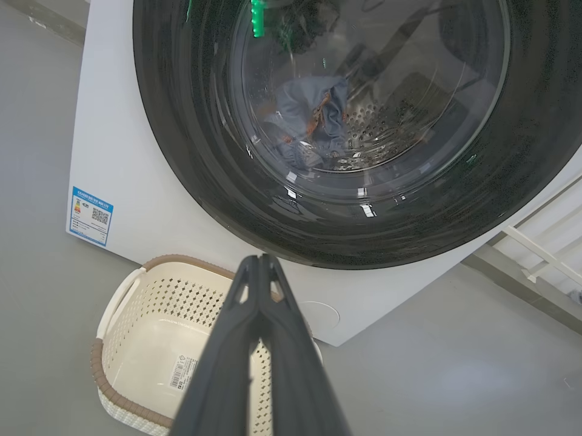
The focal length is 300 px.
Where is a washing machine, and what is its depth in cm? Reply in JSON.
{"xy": [334, 134], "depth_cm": 43.6}
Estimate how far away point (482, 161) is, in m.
0.313
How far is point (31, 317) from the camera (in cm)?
39.7
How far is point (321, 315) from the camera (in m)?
0.542
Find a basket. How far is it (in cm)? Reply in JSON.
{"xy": [159, 317], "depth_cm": 48.2}
